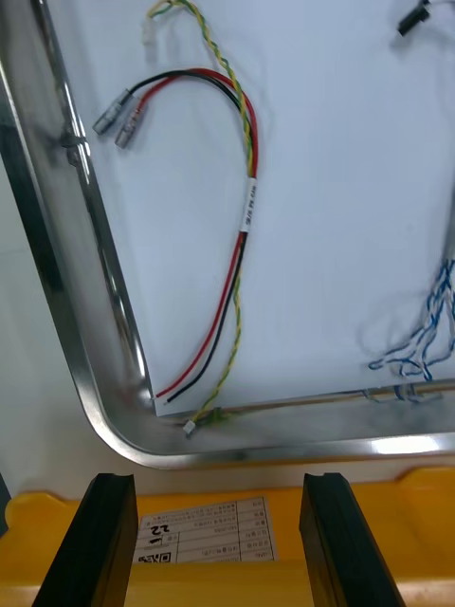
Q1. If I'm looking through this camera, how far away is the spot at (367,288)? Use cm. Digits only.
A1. 17.3

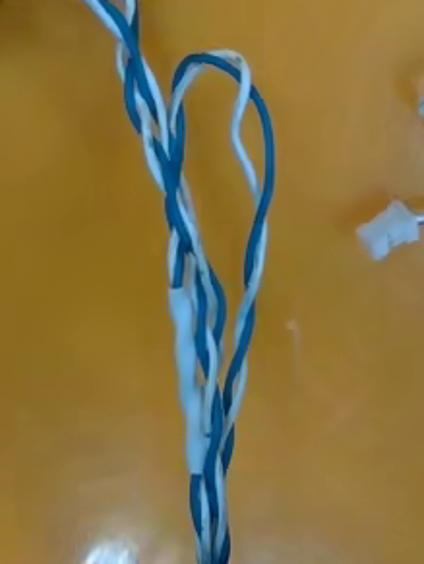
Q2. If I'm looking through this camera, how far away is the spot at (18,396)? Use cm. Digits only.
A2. 12.5

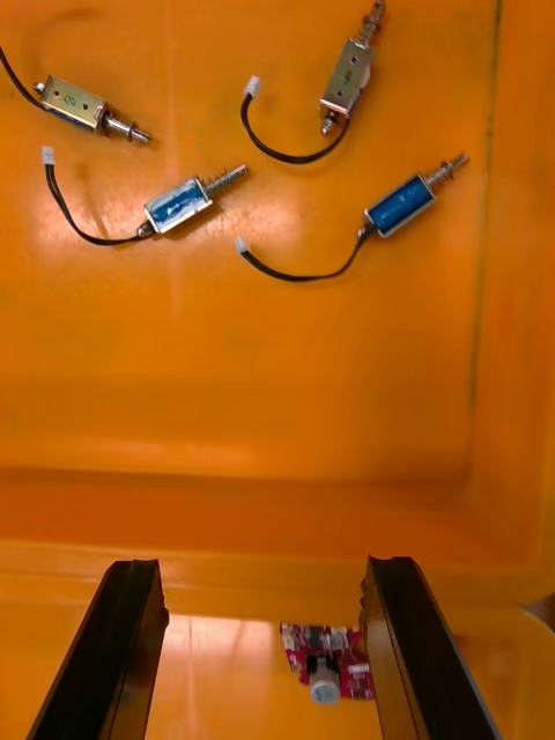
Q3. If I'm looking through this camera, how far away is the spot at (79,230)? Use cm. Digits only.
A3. 22.4

